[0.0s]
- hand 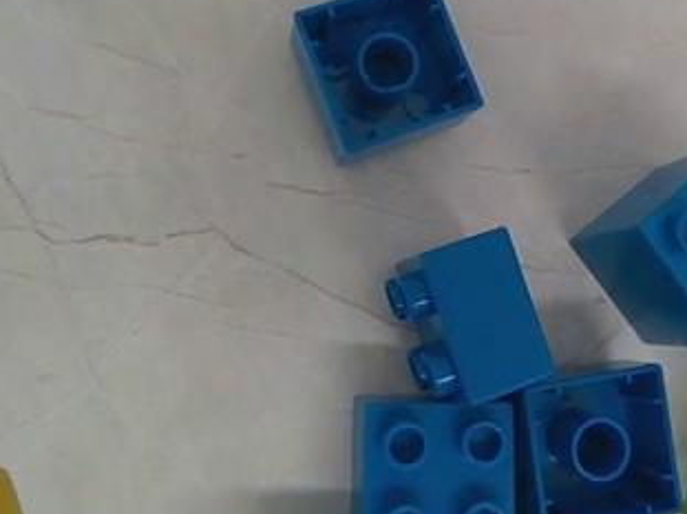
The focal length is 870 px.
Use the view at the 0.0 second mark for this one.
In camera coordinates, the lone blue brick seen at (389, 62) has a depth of one hundred eighty-five millimetres.
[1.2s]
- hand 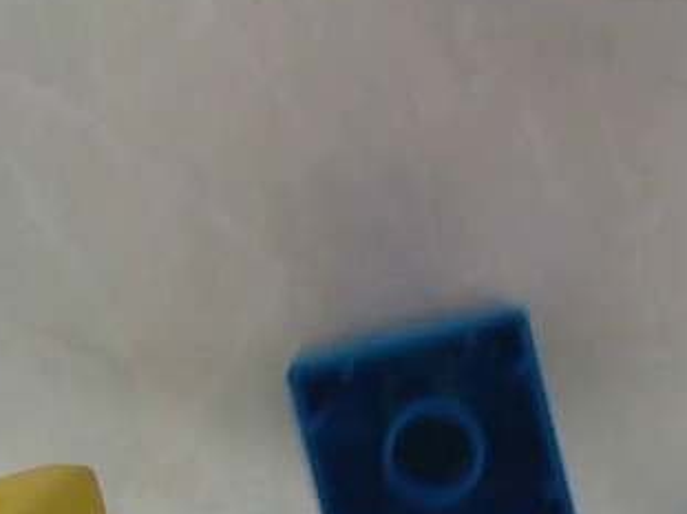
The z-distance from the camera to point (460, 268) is one hundred thirty-four millimetres.
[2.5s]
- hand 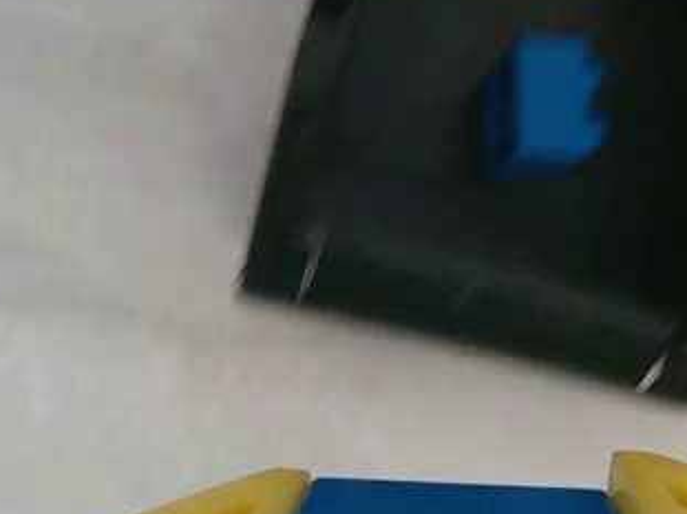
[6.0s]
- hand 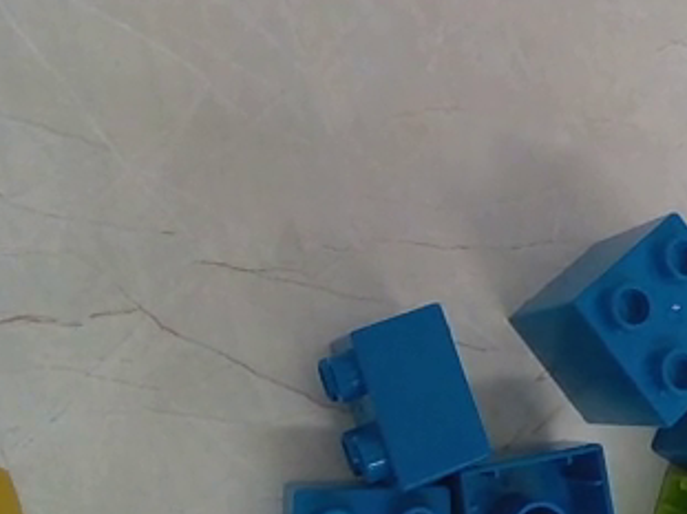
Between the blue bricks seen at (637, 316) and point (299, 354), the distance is seventy-four millimetres.
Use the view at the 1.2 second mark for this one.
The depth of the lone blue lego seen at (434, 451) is one hundred sixteen millimetres.
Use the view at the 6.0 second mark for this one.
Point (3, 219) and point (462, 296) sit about one hundred one millimetres from each other.
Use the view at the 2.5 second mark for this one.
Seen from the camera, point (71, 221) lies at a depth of two hundred thirty-seven millimetres.
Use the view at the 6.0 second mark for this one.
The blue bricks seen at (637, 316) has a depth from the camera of one hundred sixty-eight millimetres.
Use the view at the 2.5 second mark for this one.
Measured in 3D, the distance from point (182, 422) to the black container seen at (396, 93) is one hundred seven millimetres.
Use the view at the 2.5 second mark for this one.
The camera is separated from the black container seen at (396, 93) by two hundred forty-nine millimetres.
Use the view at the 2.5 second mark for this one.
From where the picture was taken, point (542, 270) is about two hundred thirty-seven millimetres away.
